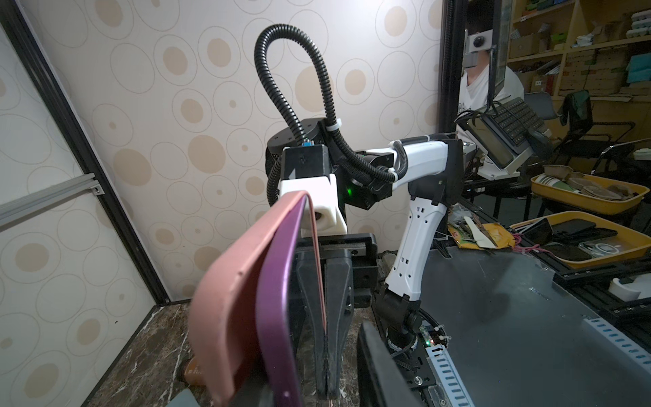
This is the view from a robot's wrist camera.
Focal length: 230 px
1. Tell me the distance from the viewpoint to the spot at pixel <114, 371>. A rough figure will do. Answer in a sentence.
In this image, the depth of the spot at pixel <114, 371> is roughly 59 cm.
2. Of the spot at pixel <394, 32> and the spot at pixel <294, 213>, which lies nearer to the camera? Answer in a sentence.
Of the two, the spot at pixel <394, 32> and the spot at pixel <294, 213>, the one nearest the camera is the spot at pixel <294, 213>.
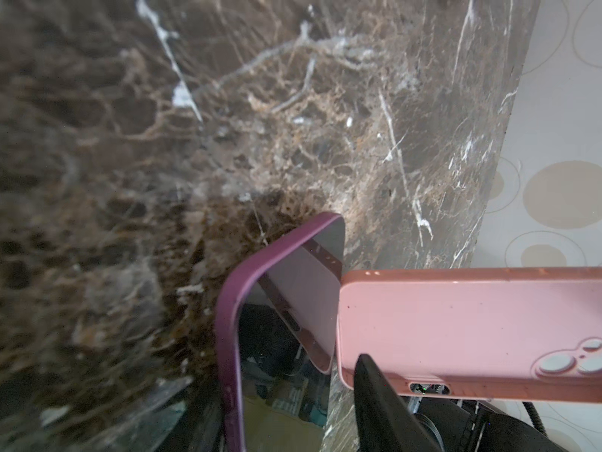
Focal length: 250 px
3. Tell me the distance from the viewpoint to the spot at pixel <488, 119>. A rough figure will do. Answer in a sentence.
In this image, the depth of the spot at pixel <488, 119> is roughly 30 cm.
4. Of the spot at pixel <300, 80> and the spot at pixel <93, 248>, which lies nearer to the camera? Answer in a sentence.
Of the two, the spot at pixel <300, 80> and the spot at pixel <93, 248>, the one nearest the camera is the spot at pixel <93, 248>.
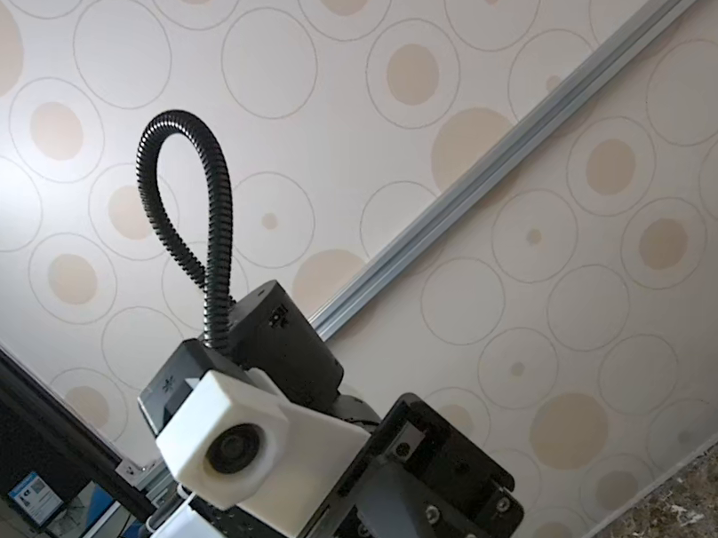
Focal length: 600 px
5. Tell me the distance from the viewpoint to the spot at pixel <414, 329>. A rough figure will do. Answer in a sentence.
In this image, the depth of the spot at pixel <414, 329> is roughly 74 cm.
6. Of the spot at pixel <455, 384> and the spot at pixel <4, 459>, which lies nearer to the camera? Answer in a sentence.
Of the two, the spot at pixel <455, 384> and the spot at pixel <4, 459>, the one nearest the camera is the spot at pixel <455, 384>.
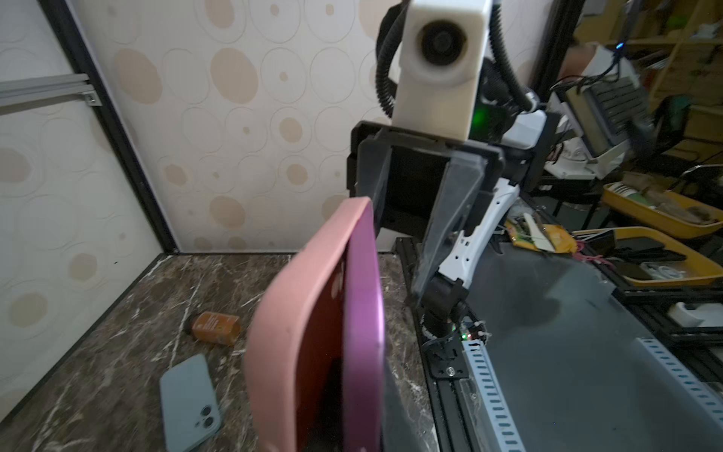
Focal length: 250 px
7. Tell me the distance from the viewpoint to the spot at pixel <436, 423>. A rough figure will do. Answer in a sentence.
In this image, the depth of the spot at pixel <436, 423> is roughly 41 cm.
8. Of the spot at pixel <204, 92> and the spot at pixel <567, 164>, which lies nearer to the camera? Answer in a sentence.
Of the two, the spot at pixel <204, 92> and the spot at pixel <567, 164>, the one nearest the camera is the spot at pixel <204, 92>.
